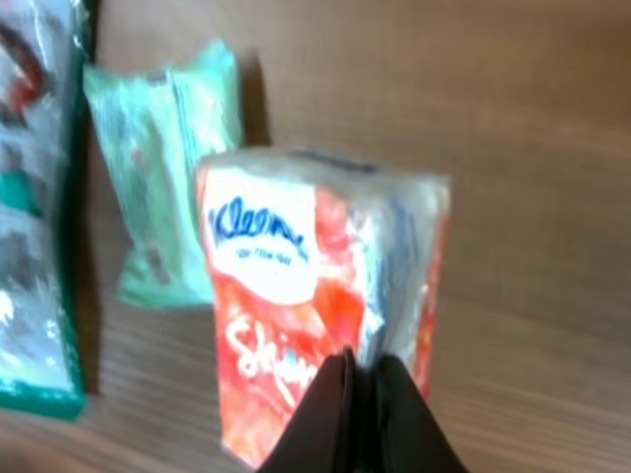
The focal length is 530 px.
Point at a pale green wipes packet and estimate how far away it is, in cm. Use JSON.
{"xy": [165, 114], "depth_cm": 25.4}
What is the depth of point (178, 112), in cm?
25.4
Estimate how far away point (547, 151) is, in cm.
23.6
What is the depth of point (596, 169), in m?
0.23
